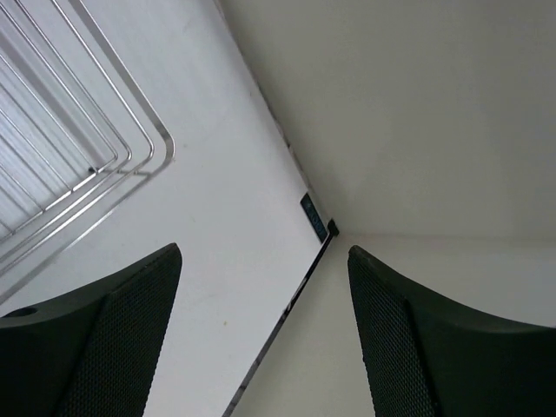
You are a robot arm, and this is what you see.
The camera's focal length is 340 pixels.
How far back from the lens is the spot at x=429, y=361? Approx. 69 mm
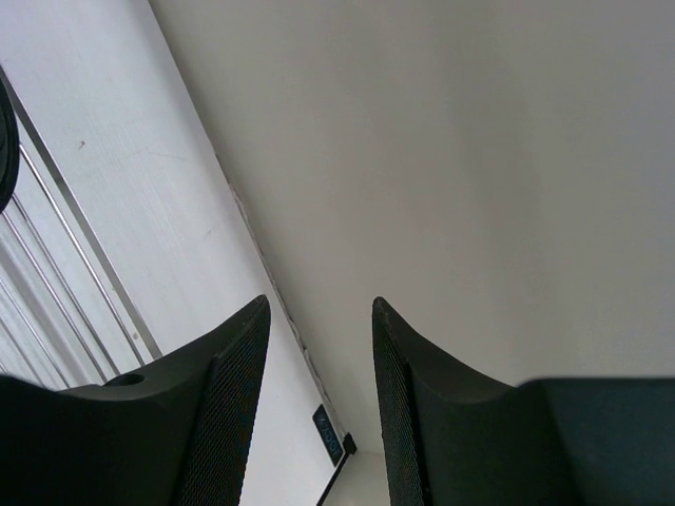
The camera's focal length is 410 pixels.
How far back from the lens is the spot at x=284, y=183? Approx. 548 mm
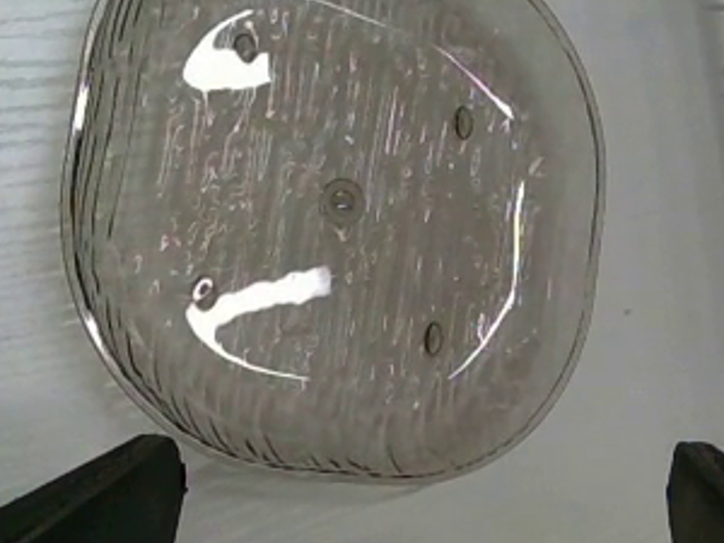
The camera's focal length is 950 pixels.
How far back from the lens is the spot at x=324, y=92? Approx. 256 mm
